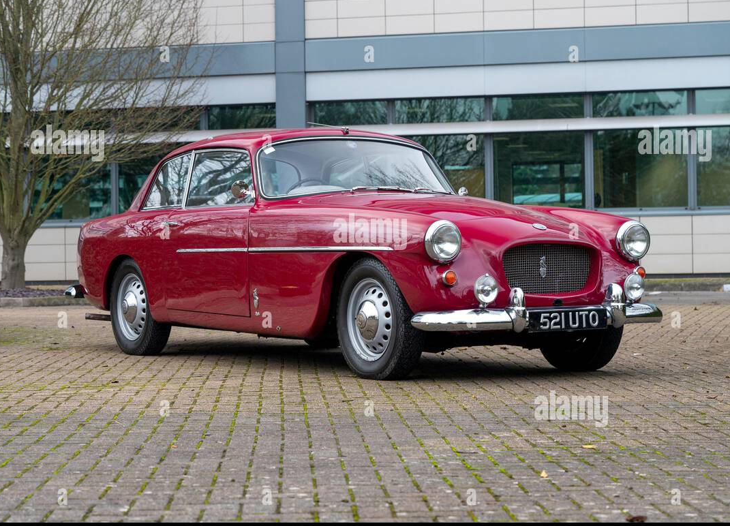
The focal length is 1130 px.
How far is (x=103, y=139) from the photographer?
18.4 metres

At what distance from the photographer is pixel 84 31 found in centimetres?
1798

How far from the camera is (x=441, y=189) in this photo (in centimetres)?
879

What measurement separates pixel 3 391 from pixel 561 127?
581 inches

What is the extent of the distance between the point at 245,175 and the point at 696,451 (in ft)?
15.2

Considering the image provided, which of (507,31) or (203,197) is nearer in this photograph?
(203,197)

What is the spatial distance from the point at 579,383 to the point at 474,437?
2141 mm

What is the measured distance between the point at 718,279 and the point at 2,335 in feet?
41.9

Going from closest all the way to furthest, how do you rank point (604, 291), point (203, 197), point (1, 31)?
1. point (604, 291)
2. point (203, 197)
3. point (1, 31)

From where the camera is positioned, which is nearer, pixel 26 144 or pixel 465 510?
pixel 465 510

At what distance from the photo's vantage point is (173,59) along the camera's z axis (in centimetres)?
2041

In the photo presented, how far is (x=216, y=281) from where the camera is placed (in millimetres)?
8552

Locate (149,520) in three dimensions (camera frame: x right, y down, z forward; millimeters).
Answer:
(-733, 879, 3850)

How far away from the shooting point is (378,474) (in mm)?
4597

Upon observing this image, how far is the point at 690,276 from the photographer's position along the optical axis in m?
20.3

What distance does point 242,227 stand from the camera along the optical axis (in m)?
8.32

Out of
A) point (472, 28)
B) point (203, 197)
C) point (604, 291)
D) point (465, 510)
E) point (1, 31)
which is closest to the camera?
point (465, 510)

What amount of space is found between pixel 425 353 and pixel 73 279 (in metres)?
13.3

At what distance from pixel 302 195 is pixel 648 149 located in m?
13.3

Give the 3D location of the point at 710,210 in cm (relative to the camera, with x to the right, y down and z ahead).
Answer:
(618, -93, 2019)

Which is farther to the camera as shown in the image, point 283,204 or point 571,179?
point 571,179

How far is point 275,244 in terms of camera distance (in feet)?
26.2

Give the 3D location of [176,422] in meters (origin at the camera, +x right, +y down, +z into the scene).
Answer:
(-0.99, 0.84, 5.95)
